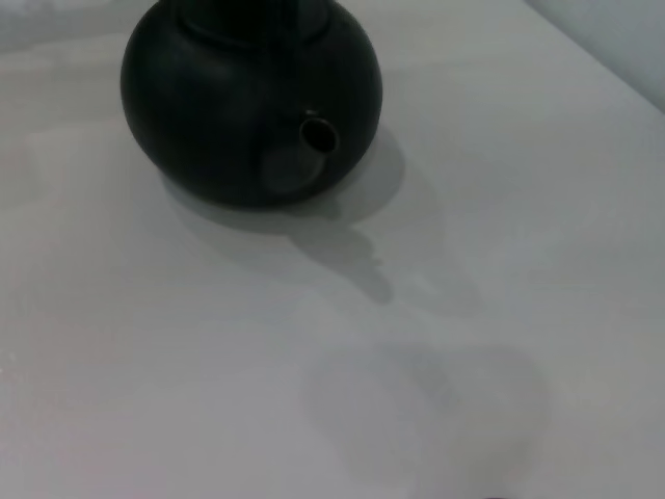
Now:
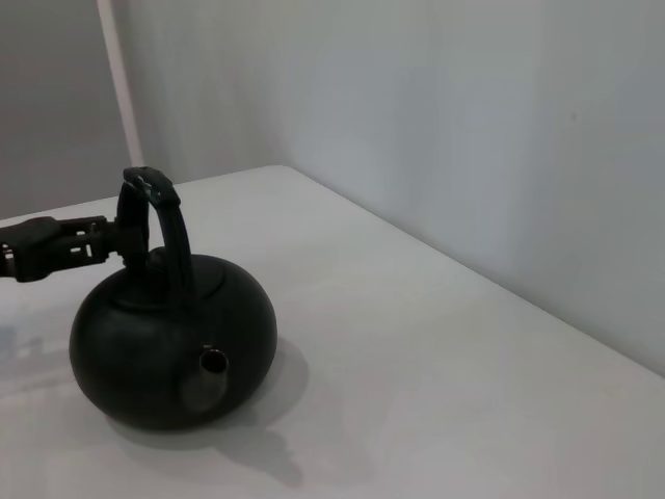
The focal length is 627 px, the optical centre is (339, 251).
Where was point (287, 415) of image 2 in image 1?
[376, 215]
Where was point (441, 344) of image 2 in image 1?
[573, 163]
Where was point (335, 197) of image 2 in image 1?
out of view
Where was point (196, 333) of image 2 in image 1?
[290, 90]
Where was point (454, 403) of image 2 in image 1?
[585, 240]
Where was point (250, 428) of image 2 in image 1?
[332, 222]
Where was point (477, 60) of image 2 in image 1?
out of view
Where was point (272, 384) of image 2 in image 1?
[360, 173]
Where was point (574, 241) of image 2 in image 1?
out of view
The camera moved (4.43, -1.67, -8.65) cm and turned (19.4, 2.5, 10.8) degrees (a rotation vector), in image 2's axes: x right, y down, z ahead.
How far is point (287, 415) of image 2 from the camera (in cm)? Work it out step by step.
In image 1: (376, 215)
Lens distortion: small
With the camera's turn undone = (376, 215) rotated by (-19.4, -2.5, -10.8) degrees = (362, 427)
Parallax in x = 362 - 287 = 75 px
Pixels from centre = 362 - 339 = 23 px
Depth = (focal length * move right - pixels from centre * move ahead) / parallax = (627 * 4.43 - 23 * (-8.65)) / 75 = (2777.61 - (-198.95)) / 75 = 2976.56 / 75 = 39.7 cm
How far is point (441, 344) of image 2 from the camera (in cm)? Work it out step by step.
In image 1: (573, 163)
Lens distortion: small
With the camera's turn undone = (573, 163) rotated by (-19.4, -2.5, -10.8) degrees = (542, 336)
Parallax in x = 542 - 441 = 101 px
Pixels from centre = 542 - 339 = 203 px
Depth = (focal length * move right - pixels from centre * move ahead) / parallax = (627 * 4.43 - 203 * (-8.65)) / 101 = (2777.61 - (-1755.95)) / 101 = 4533.56 / 101 = 44.9 cm
